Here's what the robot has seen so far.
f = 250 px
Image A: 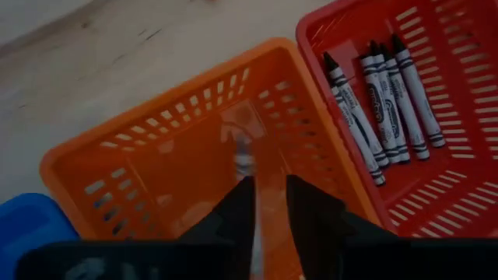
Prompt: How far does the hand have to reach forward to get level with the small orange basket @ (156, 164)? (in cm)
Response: 4.5 centimetres

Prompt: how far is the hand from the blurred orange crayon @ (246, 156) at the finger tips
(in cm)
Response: 6.0 centimetres

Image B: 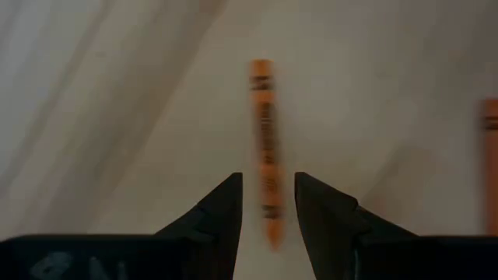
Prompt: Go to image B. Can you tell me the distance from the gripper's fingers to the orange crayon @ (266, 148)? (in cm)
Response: 2.5 centimetres

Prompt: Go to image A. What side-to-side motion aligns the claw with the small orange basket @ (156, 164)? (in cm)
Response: 6.9 centimetres left

